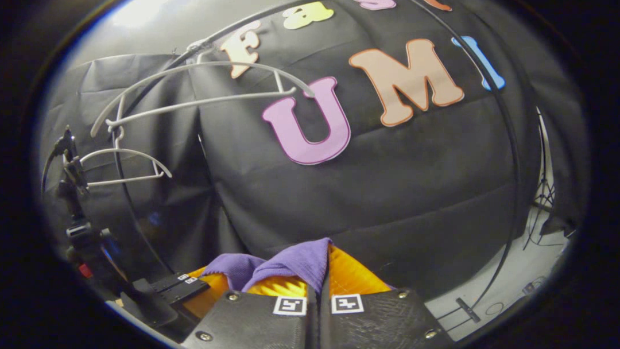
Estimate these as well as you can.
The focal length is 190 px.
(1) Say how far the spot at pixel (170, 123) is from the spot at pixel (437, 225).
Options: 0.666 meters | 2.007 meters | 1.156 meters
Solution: 1.156 meters
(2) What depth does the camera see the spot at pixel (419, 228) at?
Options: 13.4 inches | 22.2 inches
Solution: 22.2 inches
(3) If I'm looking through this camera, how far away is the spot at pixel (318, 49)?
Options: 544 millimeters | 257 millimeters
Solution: 544 millimeters
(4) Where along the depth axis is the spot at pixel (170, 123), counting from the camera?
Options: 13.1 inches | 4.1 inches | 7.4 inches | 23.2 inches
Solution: 23.2 inches
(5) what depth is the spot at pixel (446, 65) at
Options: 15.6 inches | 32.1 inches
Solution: 15.6 inches
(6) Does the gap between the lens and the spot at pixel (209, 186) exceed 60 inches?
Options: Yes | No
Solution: No
